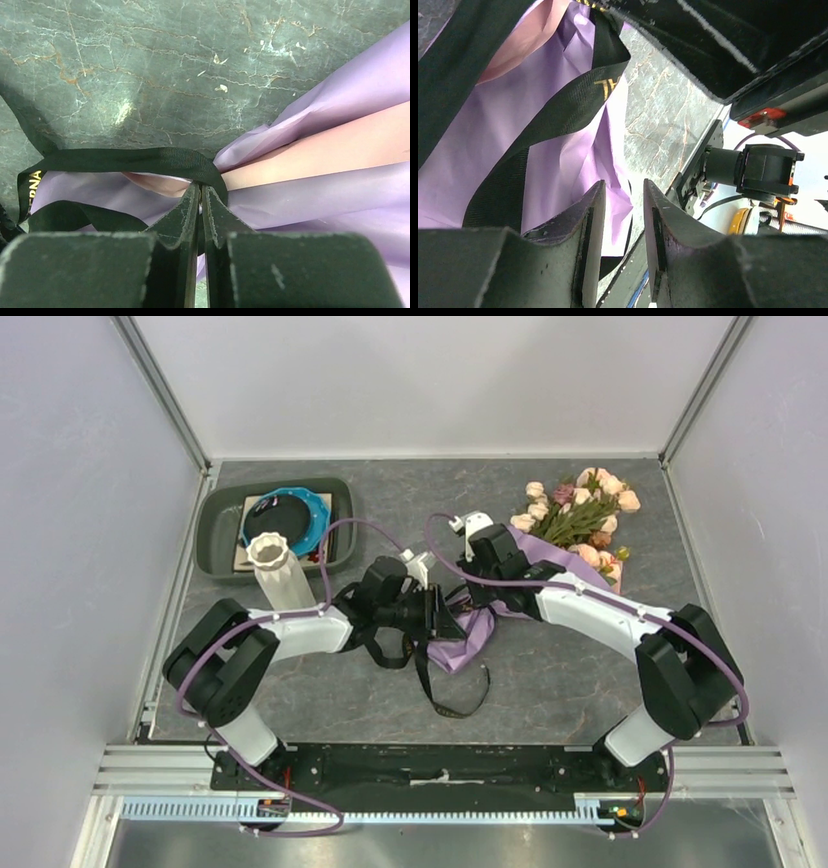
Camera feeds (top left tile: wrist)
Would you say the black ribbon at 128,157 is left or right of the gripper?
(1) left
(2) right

(1) left

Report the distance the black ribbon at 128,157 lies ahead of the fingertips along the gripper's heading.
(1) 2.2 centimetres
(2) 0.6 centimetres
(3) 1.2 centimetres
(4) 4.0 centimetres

(4) 4.0 centimetres

